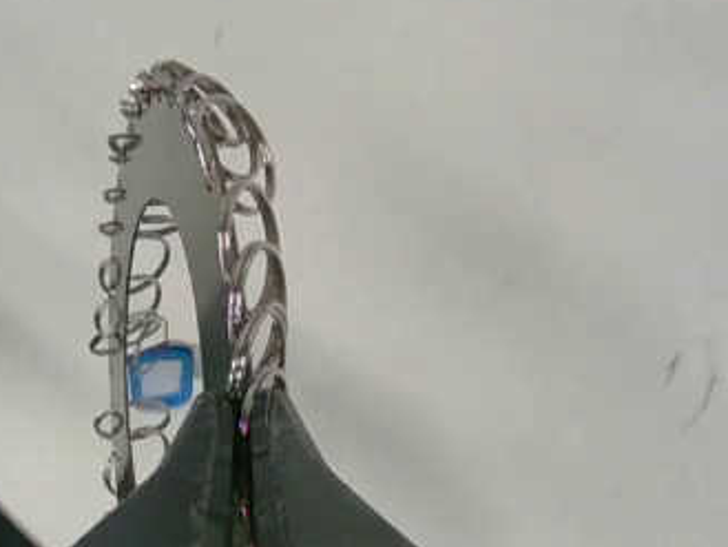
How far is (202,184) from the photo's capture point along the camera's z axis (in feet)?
0.561

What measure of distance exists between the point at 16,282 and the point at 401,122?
0.732 ft

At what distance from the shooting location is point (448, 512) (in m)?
0.408

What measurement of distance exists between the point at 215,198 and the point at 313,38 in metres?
0.382

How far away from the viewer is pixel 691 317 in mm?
424

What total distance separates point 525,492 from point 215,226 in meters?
0.277

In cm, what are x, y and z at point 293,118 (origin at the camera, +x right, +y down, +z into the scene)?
(-3.9, -8.2, 51.0)

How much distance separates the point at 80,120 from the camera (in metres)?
0.542

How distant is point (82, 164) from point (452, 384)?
9.68 inches

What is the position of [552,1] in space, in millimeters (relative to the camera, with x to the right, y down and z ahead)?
(94, -140, 507)

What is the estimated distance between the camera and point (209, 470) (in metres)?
0.105

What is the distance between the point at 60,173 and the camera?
0.528 m

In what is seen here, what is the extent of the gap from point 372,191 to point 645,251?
131 mm

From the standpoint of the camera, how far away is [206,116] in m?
0.178

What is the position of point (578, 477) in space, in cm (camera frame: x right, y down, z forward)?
(8.7, 8.4, 40.5)

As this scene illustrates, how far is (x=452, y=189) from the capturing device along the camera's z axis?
1.552 ft

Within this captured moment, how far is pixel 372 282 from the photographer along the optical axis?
1.512ft
